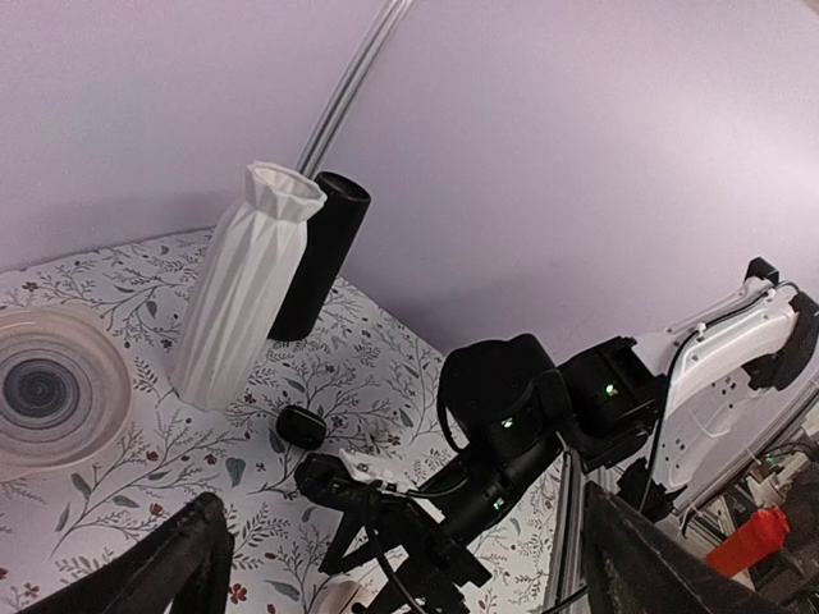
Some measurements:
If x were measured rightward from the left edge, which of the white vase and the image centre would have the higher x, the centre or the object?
the centre

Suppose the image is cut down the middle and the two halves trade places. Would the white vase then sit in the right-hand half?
yes

